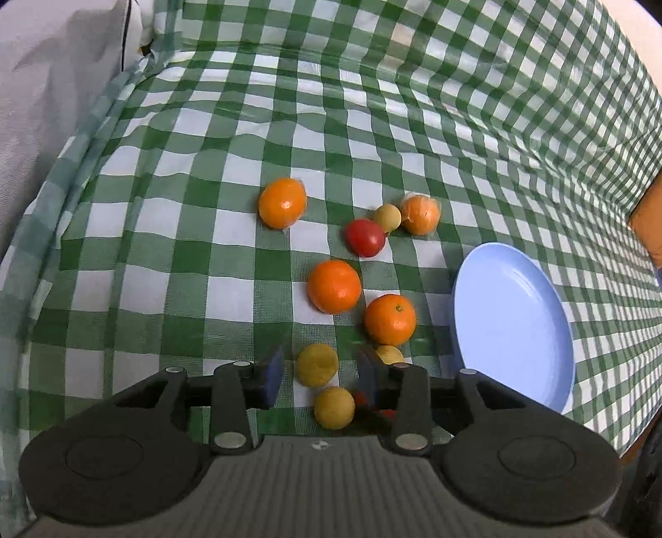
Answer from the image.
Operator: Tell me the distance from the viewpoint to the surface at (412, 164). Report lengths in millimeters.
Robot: The surface at (412, 164) lies at roughly 333 mm from the camera.
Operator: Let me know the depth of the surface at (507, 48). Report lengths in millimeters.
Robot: The camera sees the surface at (507, 48) at a depth of 350 mm.
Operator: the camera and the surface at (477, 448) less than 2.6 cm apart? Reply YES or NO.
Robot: NO
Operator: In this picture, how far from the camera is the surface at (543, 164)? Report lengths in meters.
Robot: Measured from the camera, the surface at (543, 164) is 0.477 m away.
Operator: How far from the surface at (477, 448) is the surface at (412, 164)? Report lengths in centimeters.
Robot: A string stretched from the surface at (412, 164) to the surface at (477, 448) would measure 33.5 cm.
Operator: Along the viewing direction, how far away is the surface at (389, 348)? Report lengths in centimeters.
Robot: The depth of the surface at (389, 348) is 21.0 cm.
